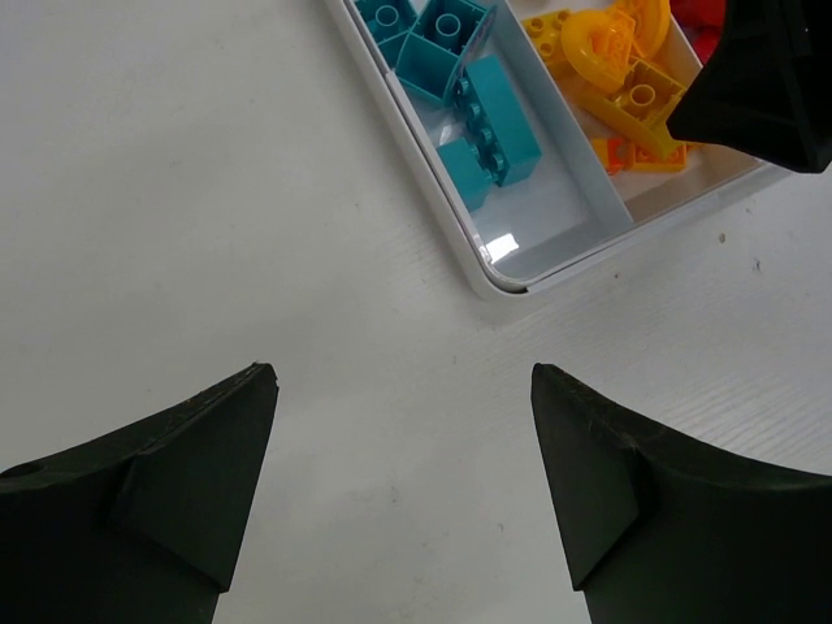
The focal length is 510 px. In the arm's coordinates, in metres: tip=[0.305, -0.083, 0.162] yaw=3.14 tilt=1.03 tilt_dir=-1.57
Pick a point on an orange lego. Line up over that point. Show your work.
Orange lego: pixel (596, 38)
Going straight down, the gripper lands at: (411, 382)
Offset right in the image ≈ 0.105 m
Offset up in the image ≈ 0.187 m
Image right, in the arm's axes = (cos(yaw), sin(yaw)) = (cos(3.14), sin(3.14)) = (-1.000, 0.002)
Image up, in the arm's axes = (-sin(yaw), cos(yaw)) = (-0.002, -1.000)
Move = offset right × image right + offset up × image up = 0.105 × (-1.000, 0.002) + 0.187 × (-0.002, -1.000) = (-0.105, -0.187) m
Goal = tip + move = (0.305, -0.083) + (-0.105, -0.187) = (0.200, -0.270) m
Distance to move = √((-0.105)² + (-0.187)²) = 0.214 m
Lined up before moving (within 0.02 m)? 0.214 ≥ 0.02, so no
